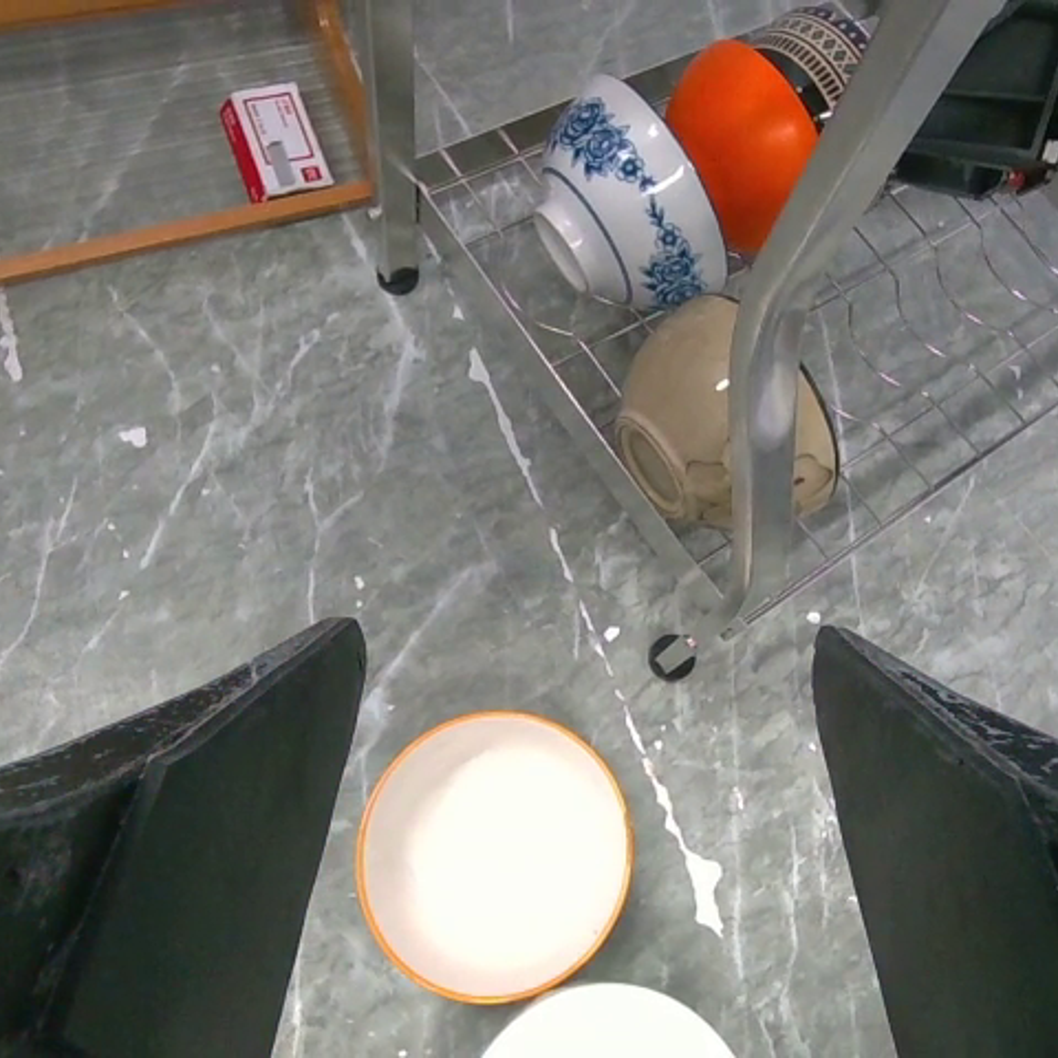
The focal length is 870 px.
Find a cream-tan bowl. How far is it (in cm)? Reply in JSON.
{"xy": [490, 856], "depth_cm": 38.9}
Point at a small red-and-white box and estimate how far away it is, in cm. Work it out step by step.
Position in the image: (276, 137)
Edges: (236, 157), (312, 127)
Apparent span = √((312 − 236)² + (157 − 127)²) = 82 px
Real span ≈ 4.5 cm
Depth = focal length × real span ÷ apparent span = 870 × 4.5 ÷ 82 = 47.7 cm
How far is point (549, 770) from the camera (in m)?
0.387
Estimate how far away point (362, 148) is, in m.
0.504
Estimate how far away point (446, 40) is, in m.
0.553
